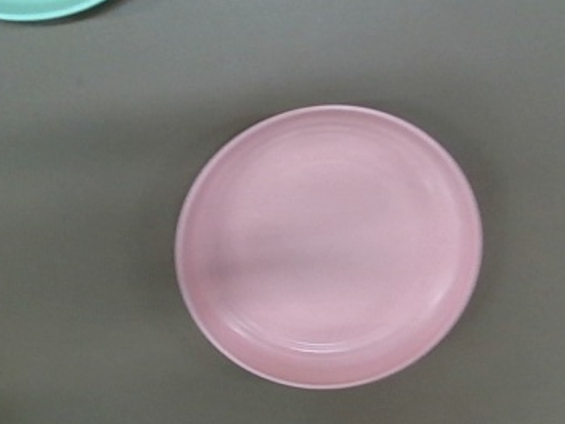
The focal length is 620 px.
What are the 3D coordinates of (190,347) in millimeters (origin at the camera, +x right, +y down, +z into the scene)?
(-65, 97, 448)

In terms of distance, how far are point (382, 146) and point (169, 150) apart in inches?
5.38

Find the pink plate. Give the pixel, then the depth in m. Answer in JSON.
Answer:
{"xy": [328, 244], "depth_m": 0.424}

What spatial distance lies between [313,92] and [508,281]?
0.644 feet

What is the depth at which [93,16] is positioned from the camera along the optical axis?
375 mm

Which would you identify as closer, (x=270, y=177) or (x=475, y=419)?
(x=270, y=177)

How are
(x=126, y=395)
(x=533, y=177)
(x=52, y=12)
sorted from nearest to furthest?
(x=52, y=12)
(x=533, y=177)
(x=126, y=395)

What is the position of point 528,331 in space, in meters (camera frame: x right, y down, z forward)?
(0.184, 0.089, 0.454)

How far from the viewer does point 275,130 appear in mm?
387

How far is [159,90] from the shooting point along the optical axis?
391 millimetres

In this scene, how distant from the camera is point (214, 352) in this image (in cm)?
45.0

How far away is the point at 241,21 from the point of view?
379 mm

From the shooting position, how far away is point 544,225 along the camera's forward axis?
0.428 metres

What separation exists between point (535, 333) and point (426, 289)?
0.098 meters

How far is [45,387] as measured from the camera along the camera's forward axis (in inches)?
17.86

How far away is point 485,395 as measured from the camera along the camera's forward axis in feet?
1.542

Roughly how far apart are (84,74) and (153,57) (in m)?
0.044
